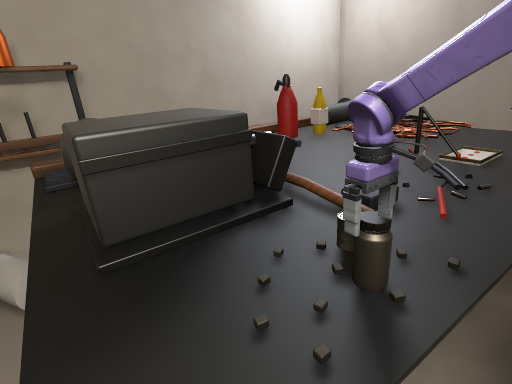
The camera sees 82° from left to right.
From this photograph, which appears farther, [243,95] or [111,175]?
[243,95]

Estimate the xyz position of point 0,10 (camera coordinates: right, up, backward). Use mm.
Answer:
(-1527, 1085, -1768)

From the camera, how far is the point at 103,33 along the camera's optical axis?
2.08 m

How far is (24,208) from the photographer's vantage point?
6.831 feet

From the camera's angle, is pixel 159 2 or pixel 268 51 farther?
pixel 268 51

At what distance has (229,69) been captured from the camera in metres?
2.69

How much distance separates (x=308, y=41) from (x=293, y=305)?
313.1cm

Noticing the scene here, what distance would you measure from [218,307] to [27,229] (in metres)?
2.16

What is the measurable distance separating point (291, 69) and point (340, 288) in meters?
2.86

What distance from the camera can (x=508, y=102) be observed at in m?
2.28

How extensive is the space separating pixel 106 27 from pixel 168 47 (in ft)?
1.46

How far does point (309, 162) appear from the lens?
5.332 feet

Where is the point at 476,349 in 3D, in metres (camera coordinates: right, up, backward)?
(0.996, -0.711, -1.336)

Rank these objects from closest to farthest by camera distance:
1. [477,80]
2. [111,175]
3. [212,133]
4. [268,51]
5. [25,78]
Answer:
1. [111,175]
2. [212,133]
3. [25,78]
4. [477,80]
5. [268,51]

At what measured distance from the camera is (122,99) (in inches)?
88.94

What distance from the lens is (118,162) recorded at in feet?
2.56

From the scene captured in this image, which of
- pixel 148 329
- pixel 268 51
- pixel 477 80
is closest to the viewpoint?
pixel 148 329

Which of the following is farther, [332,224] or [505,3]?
[332,224]

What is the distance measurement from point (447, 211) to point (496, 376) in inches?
32.39

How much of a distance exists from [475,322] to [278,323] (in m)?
1.44

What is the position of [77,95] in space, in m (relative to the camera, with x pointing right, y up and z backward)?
(-1.197, 0.647, -1.983)

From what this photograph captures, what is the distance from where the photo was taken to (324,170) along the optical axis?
4.825 feet

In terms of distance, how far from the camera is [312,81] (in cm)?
328.9
